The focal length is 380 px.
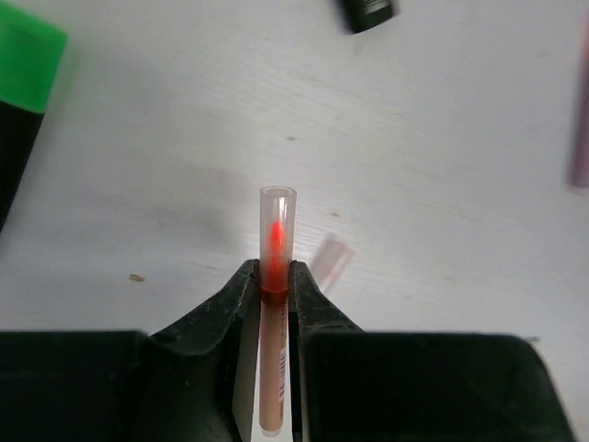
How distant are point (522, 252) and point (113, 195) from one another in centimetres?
23.9

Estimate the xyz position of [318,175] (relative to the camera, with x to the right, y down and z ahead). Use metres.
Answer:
(0.012, -0.023, 0.188)

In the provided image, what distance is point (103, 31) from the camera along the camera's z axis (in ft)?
0.476

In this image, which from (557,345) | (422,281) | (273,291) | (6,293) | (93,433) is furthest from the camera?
(557,345)

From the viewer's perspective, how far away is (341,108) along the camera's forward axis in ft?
0.591

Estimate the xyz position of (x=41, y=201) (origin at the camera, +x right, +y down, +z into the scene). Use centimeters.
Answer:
(-10.7, -0.8, 15.7)

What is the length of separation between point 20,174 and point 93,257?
1.80 inches

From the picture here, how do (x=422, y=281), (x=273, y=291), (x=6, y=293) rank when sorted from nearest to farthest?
1. (x=273, y=291)
2. (x=6, y=293)
3. (x=422, y=281)

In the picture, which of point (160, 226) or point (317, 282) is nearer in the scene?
point (160, 226)

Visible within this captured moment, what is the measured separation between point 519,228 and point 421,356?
239 mm

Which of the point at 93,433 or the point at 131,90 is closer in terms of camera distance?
the point at 93,433

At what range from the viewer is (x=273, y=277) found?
14.1 centimetres

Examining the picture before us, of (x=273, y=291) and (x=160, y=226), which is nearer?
(x=273, y=291)

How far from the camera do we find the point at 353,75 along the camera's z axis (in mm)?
177

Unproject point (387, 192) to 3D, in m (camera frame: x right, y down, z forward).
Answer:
(0.049, -0.015, 0.201)

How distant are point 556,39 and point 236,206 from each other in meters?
0.188

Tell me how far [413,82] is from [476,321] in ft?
0.531

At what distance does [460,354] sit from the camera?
0.032 meters

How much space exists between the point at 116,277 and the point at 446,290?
7.42 inches

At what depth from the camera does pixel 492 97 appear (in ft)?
0.657

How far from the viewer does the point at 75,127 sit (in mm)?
152

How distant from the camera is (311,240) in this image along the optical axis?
0.198 metres

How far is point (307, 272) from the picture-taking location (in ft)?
0.421
